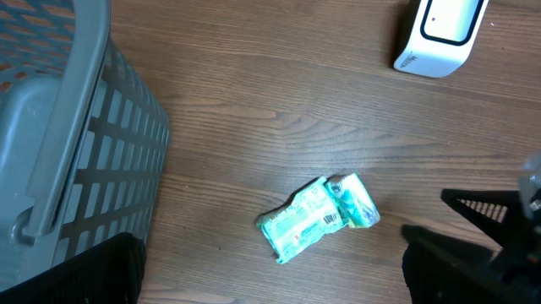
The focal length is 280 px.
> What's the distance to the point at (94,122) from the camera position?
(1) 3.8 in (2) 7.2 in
(2)
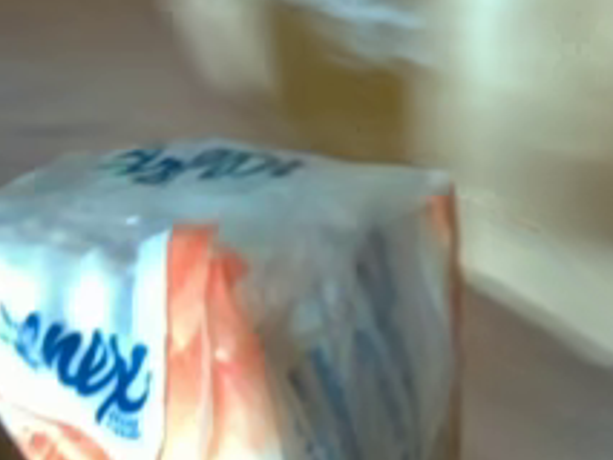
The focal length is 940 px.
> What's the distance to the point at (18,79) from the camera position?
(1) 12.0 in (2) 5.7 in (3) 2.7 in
(1)
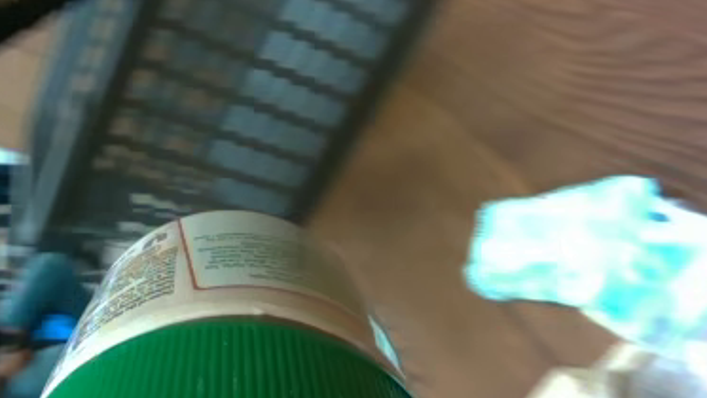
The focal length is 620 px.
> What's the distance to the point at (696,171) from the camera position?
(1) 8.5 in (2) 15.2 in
(2)
